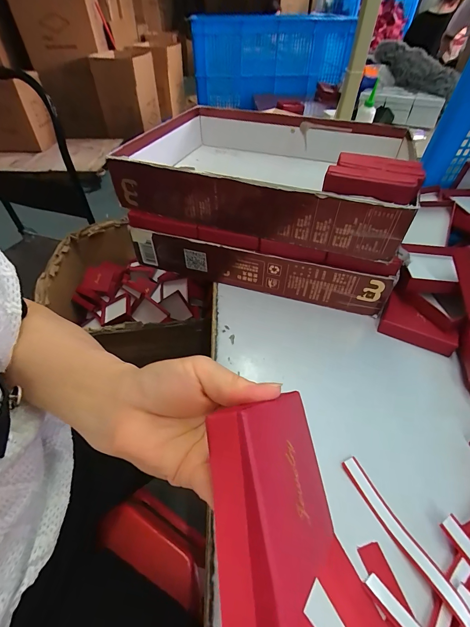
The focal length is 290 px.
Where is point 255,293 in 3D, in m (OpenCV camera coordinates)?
(0.033, -0.032, 0.466)

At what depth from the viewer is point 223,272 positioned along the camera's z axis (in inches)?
18.11

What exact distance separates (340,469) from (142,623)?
30.0cm

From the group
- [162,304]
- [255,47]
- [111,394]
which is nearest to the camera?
[111,394]

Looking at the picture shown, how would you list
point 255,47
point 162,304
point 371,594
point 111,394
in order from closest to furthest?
point 111,394, point 371,594, point 162,304, point 255,47

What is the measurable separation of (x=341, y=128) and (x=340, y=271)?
1.002ft

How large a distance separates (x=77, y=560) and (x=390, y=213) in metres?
0.557

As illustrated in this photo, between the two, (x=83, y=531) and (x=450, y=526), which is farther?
(x=83, y=531)

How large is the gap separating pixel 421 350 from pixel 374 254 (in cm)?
14.5

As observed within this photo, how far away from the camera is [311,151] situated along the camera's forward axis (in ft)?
1.898

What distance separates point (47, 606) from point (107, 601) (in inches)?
2.54

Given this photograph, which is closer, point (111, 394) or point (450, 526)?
point (111, 394)

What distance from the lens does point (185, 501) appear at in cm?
74.8

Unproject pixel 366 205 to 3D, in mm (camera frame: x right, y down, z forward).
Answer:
(143, -117, 319)

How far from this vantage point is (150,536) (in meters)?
0.423

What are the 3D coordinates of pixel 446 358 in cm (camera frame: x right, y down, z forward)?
(26.8, 5.7, 37.2)

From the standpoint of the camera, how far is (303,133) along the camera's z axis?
0.563 meters

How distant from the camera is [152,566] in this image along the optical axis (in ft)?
1.278

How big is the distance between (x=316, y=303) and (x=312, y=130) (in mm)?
347

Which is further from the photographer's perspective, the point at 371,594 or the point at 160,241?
the point at 160,241

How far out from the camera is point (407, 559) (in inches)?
9.48

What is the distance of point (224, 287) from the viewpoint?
1.560 ft

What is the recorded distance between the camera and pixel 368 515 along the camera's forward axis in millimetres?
263
